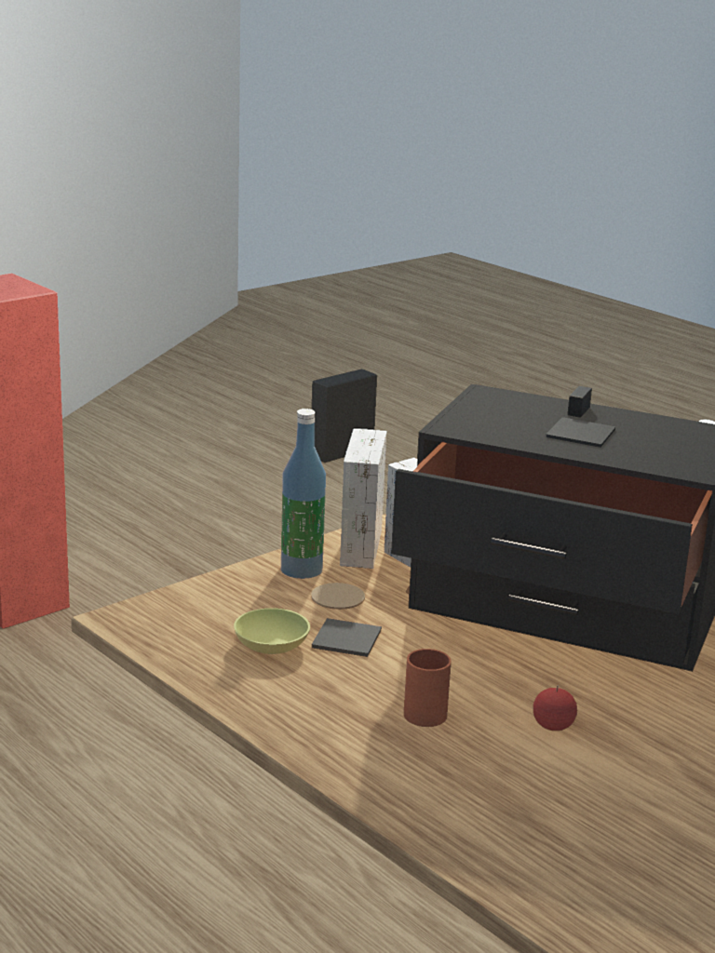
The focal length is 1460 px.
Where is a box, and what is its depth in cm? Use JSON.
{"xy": [362, 498], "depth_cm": 259.6}
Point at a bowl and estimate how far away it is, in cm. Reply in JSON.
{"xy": [272, 630], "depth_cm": 240.3}
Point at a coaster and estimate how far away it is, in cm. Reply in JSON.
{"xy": [338, 596], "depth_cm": 253.2}
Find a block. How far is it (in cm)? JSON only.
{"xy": [579, 401], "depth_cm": 247.0}
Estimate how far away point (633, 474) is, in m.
2.267
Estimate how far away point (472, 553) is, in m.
2.257
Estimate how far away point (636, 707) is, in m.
2.236
